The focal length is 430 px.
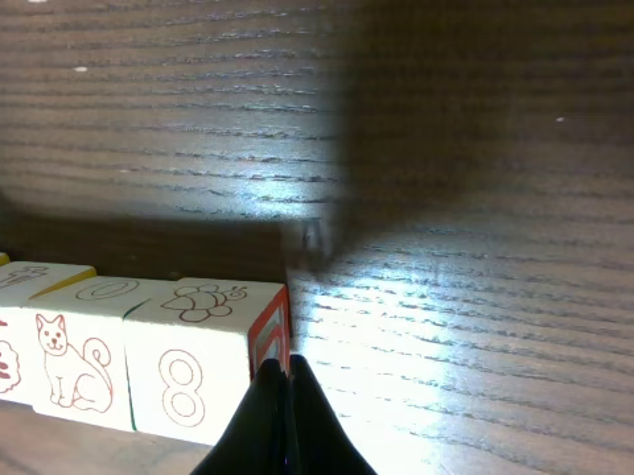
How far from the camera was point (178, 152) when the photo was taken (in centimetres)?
10.3

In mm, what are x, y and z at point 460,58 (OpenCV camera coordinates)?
(27, -34, 84)

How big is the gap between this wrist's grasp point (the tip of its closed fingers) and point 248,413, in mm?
28

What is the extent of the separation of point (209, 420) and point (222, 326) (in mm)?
23

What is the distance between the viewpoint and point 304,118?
0.309 feet

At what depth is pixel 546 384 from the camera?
4.37 inches

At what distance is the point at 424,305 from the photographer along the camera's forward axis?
10.8cm

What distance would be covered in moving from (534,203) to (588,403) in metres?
0.055

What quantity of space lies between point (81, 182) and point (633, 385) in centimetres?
14.7

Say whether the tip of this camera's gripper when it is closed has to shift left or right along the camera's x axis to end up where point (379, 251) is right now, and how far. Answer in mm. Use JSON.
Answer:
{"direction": "right", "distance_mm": 24}

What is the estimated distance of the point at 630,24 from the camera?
0.256 ft

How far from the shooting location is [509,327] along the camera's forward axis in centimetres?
10.6

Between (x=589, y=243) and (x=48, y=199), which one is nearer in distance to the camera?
(x=589, y=243)

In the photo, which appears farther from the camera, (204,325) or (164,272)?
(164,272)

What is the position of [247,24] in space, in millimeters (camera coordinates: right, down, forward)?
(-15, -45, 88)

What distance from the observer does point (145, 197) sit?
0.110m

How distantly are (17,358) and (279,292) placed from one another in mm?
68

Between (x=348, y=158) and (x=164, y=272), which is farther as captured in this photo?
(x=164, y=272)

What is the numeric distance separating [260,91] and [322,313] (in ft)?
0.191

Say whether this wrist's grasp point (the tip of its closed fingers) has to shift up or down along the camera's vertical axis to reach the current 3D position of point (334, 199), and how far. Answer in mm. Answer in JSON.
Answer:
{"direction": "up", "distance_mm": 43}

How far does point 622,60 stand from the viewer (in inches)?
3.16

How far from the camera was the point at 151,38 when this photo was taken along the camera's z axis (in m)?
0.093

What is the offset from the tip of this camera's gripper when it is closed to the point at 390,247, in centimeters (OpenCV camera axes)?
(2.7, -3.2, 0.9)

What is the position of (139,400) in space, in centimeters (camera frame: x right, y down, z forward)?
(-4.2, 3.8, 9.6)
